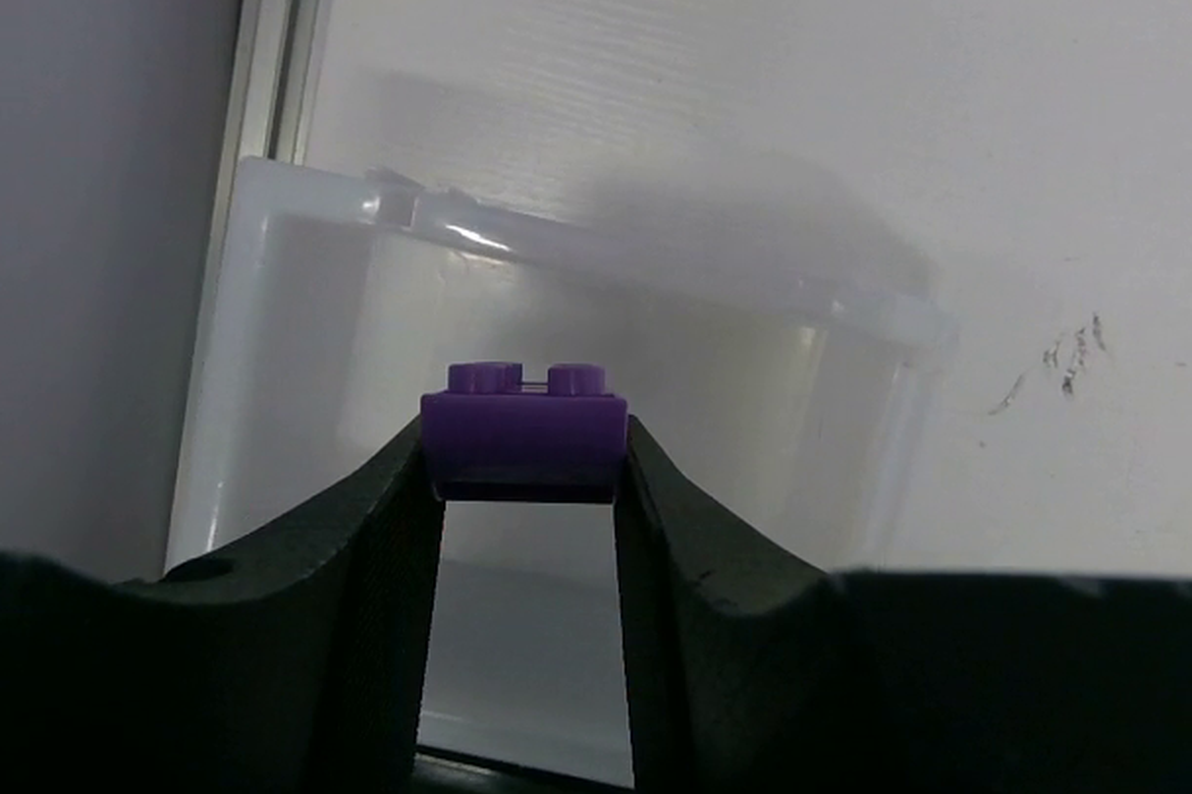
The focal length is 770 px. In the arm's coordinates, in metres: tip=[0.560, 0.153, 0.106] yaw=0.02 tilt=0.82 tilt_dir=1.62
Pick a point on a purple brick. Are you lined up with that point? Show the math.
Purple brick: at (527, 415)
Where the gripper would land, going straight down: (530, 426)
Error right in the image ≈ 0.002 m
Error up in the image ≈ 0.007 m
Image right, in the arm's axes = (cos(yaw), sin(yaw)) = (cos(0.02), sin(0.02)) = (1.000, 0.020)
Image up, in the arm's axes = (-sin(yaw), cos(yaw)) = (-0.020, 1.000)
Move = error right · image right + error up · image up = 0.002 · (1.000, 0.020) + 0.007 · (-0.020, 1.000) = (0.002, 0.007) m
Goal = tip + move = (0.560, 0.153) + (0.002, 0.007) = (0.562, 0.160) m
Distance to move = √(0.002² + 0.007²) = 0.007 m
Lined up (within 0.02 m)? 0.007 < 0.02, so yes
